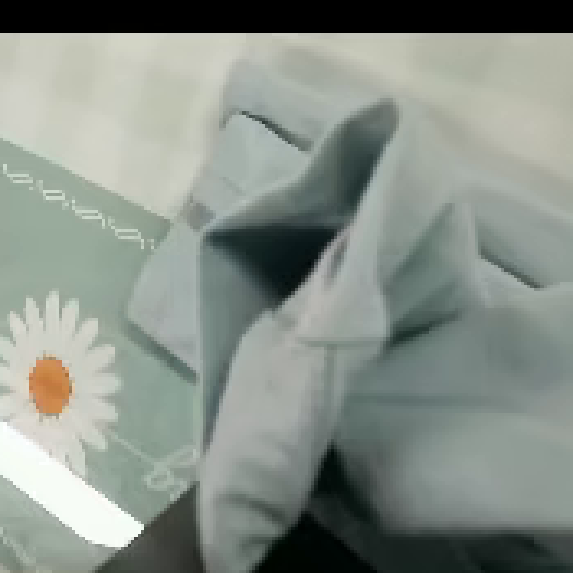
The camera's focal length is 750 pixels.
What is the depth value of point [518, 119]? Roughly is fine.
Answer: 35 centimeters
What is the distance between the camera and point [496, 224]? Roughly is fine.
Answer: 35 centimeters
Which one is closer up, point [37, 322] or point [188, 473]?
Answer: point [188, 473]
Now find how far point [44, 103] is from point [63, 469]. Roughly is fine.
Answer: 25 centimeters
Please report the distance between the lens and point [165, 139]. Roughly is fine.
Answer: 46 centimeters
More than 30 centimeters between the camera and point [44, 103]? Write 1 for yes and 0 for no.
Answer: 1
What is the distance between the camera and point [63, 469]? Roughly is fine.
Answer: 49 centimeters
